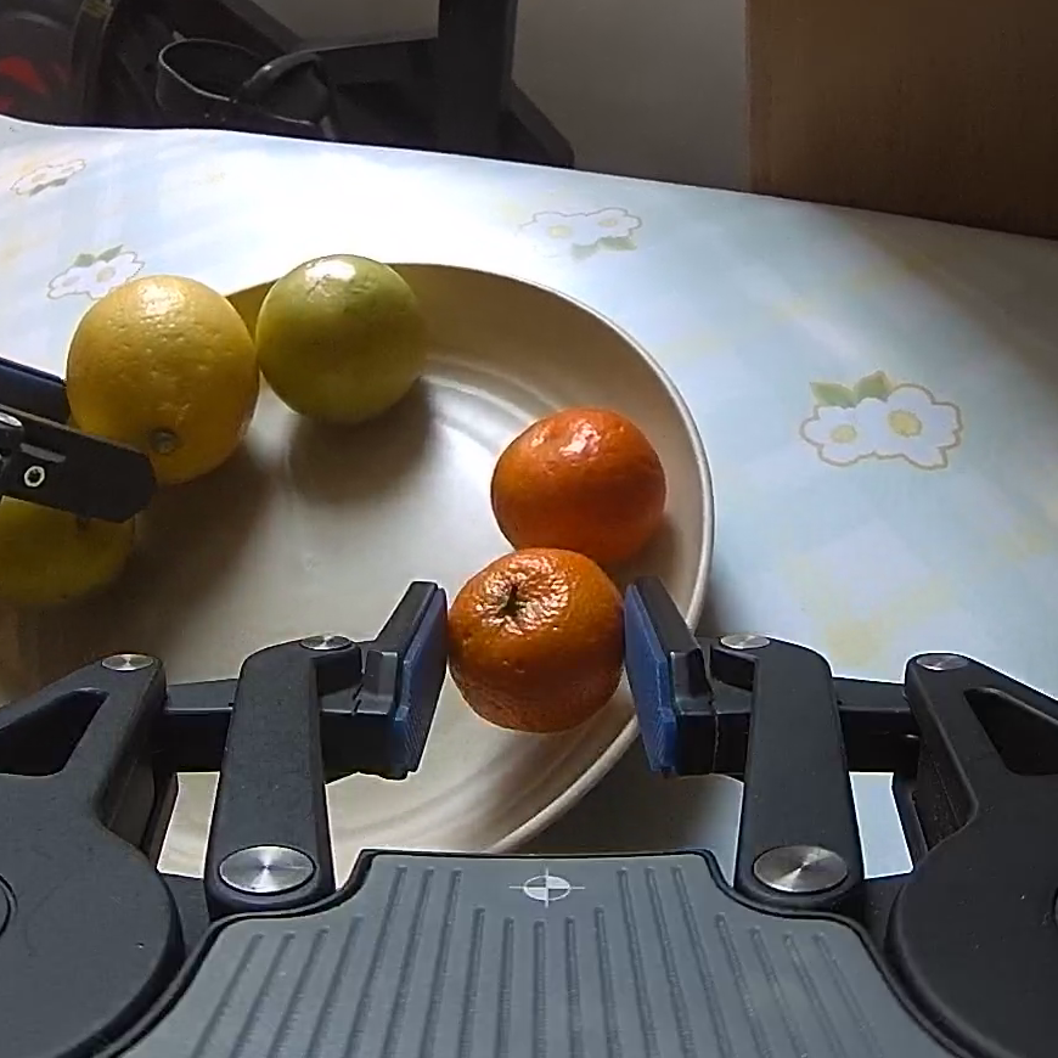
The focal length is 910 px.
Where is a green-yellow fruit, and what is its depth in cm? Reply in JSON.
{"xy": [337, 333], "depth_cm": 23.8}
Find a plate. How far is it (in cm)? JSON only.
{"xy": [318, 525], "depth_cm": 23.3}
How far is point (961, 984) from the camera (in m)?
0.04
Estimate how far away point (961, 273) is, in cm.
29.1
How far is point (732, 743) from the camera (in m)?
0.10
